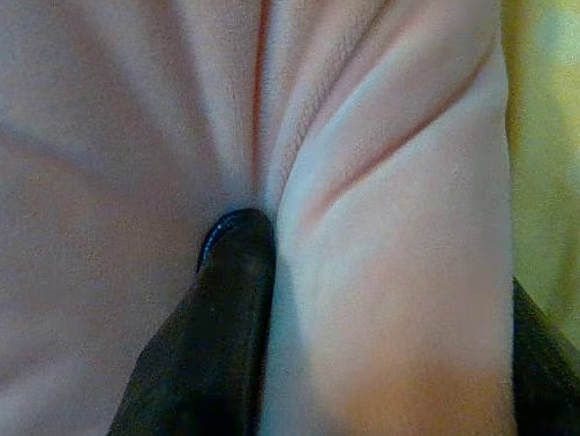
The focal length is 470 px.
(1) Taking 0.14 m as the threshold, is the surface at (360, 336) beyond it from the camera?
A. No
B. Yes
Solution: A
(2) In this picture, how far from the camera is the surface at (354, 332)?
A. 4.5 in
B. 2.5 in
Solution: B
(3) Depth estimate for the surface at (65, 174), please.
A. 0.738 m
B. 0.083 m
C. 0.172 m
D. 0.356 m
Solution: B
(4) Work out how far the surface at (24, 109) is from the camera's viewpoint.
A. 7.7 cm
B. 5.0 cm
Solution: A
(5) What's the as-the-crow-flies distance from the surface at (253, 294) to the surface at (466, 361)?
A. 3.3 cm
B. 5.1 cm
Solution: A
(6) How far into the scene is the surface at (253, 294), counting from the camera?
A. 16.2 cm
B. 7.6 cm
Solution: B
